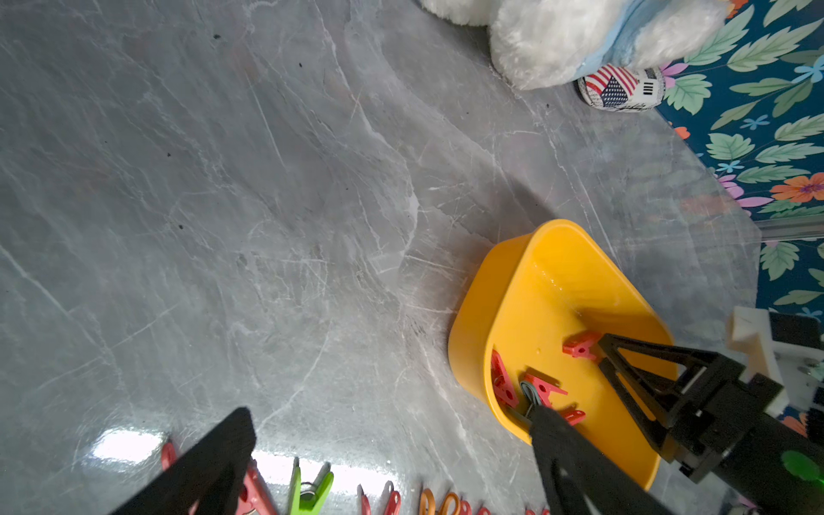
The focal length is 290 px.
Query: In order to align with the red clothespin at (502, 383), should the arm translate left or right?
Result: right
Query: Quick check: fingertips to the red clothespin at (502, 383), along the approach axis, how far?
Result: 5.0in
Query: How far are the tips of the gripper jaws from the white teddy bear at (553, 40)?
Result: 8.1in
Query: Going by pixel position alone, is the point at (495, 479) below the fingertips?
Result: yes
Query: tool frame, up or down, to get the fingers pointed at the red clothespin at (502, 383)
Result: down
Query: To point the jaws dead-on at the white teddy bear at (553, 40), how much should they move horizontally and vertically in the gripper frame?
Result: right by 3.6in / up by 4.7in
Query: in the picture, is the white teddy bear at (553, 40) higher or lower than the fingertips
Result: higher
